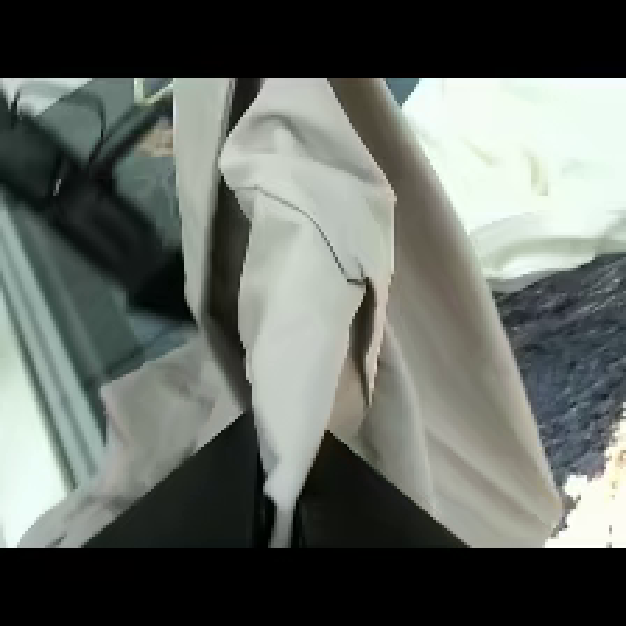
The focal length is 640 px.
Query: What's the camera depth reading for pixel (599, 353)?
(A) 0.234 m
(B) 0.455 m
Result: B
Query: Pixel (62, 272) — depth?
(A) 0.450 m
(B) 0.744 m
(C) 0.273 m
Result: B
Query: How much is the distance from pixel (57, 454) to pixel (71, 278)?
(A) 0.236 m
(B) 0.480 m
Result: A
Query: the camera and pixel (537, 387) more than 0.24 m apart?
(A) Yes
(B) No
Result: A
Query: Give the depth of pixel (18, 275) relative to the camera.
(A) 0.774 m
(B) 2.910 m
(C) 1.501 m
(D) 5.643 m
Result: A
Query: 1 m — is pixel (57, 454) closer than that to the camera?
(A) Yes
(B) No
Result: A
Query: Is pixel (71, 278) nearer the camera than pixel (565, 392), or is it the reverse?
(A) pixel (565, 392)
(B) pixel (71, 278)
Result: A
